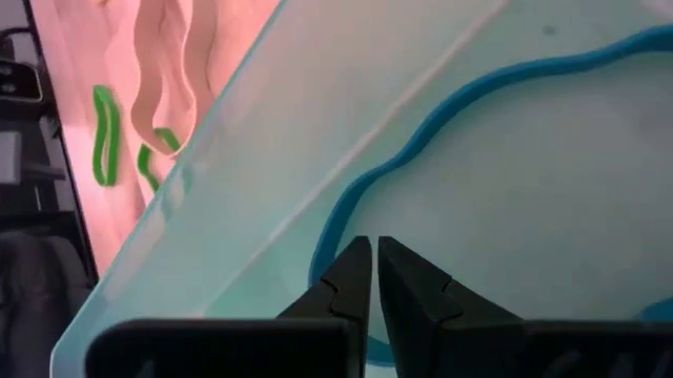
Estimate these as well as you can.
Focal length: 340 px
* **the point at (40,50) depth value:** 32.6 centimetres
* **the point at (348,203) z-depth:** 14.2 centimetres
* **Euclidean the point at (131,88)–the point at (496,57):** 23.4 centimetres
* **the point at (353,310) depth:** 6.1 centimetres
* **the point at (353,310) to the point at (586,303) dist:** 8.0 centimetres
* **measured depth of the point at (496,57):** 11.0 centimetres
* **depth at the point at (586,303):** 9.9 centimetres
